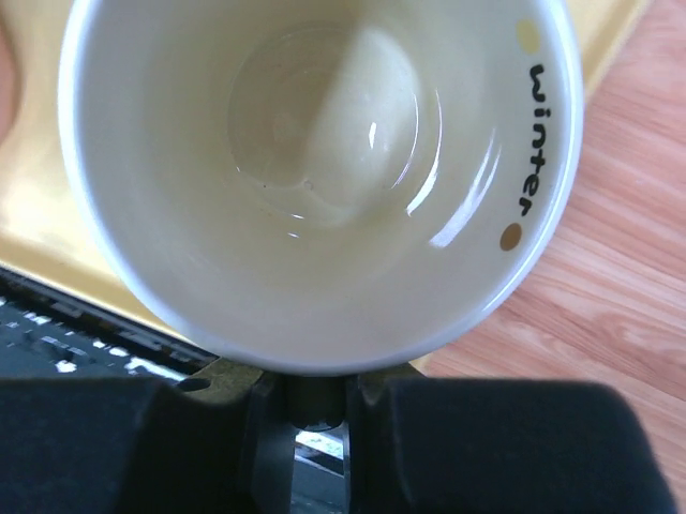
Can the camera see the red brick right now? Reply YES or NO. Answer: NO
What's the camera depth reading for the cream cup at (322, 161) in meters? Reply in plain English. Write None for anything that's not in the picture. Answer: 0.144 m.
